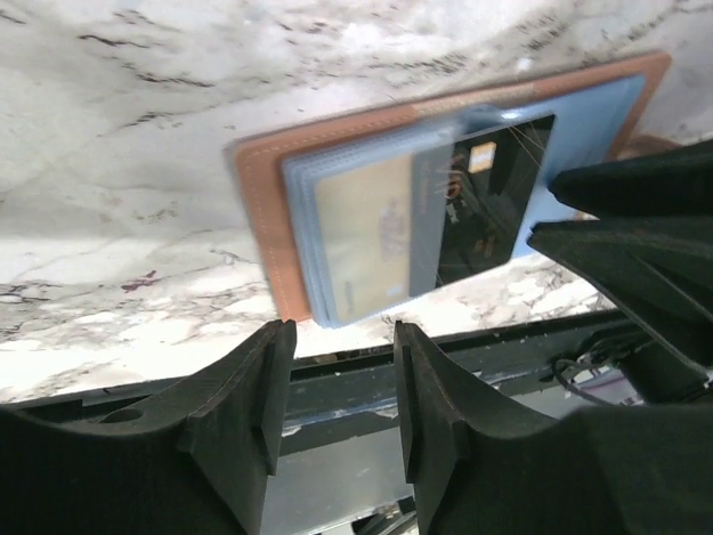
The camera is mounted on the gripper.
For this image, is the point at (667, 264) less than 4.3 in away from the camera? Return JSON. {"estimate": false}
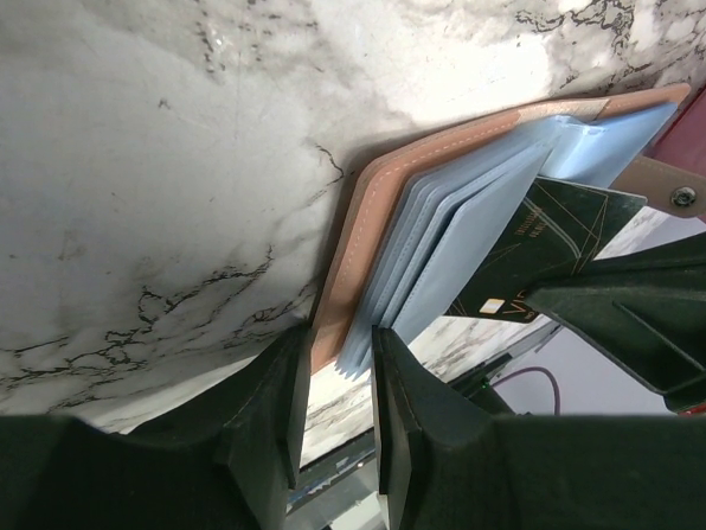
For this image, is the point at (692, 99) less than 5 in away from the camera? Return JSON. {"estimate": false}
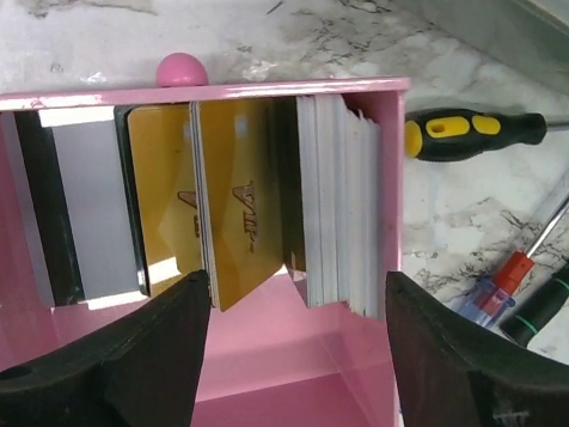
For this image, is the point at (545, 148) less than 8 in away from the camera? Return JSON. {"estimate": false}
